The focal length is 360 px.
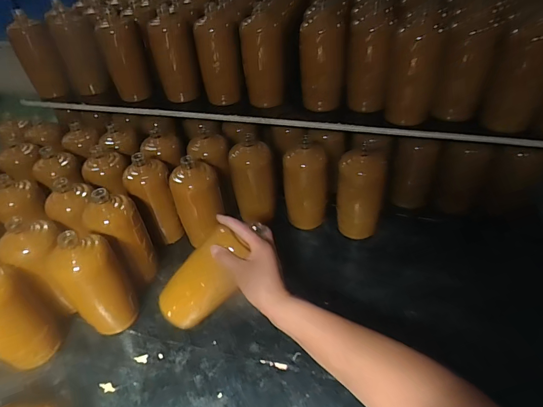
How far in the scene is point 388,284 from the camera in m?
0.602

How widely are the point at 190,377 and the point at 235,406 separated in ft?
0.259

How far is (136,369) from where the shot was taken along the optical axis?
536 millimetres

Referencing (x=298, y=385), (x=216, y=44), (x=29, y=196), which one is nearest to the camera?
(x=298, y=385)

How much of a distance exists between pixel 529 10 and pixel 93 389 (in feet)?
2.937

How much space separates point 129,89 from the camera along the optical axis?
81.7 cm

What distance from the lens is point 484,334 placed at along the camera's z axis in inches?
19.99

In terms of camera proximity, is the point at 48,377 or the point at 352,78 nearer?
the point at 48,377

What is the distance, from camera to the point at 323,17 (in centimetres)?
63.4

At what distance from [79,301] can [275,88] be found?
53.3 centimetres

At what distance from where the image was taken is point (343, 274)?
25.93 inches

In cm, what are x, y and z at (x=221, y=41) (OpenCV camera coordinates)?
(-9.9, -31.8, 70.2)

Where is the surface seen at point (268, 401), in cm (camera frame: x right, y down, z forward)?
(-0.4, 27.0, 48.8)

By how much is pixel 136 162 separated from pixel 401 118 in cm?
48.9

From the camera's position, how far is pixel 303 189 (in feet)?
2.214

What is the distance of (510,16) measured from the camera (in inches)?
22.83

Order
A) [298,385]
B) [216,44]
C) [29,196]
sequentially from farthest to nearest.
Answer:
[216,44] > [29,196] > [298,385]

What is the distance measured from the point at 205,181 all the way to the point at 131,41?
1.261 ft

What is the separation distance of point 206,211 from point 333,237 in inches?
10.20

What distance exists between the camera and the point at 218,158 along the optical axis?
2.268 feet

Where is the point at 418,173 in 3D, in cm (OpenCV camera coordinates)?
(31.3, -6.5, 75.9)
